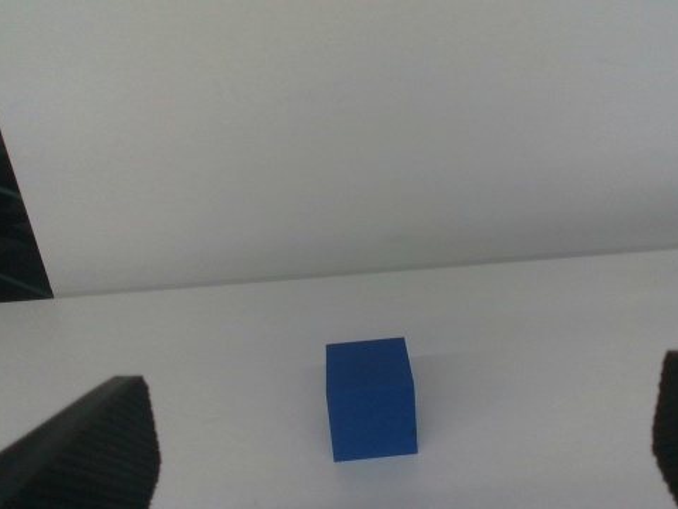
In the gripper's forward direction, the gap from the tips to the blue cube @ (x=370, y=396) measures 8 in.
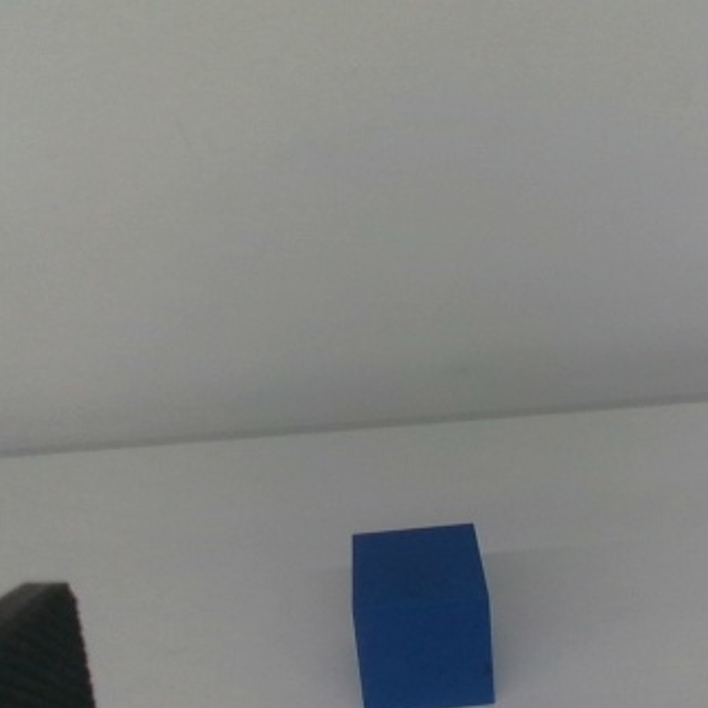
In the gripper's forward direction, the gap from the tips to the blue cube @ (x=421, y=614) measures 8 in.
